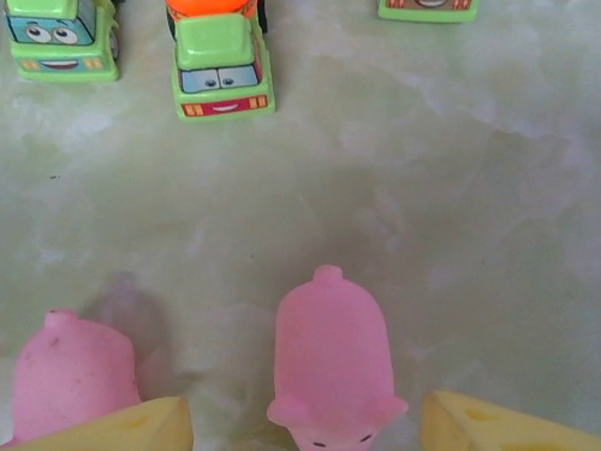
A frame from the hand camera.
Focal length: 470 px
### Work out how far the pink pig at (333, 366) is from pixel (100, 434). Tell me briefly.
About 54mm, straight-line.

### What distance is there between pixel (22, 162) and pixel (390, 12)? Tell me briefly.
My estimate is 125mm.

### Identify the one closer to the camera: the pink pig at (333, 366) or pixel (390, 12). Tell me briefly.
Pretty sure it's the pink pig at (333, 366).

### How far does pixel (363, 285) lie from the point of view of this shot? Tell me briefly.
Looks like 138mm.

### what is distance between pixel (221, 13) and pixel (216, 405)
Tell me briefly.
My estimate is 108mm.

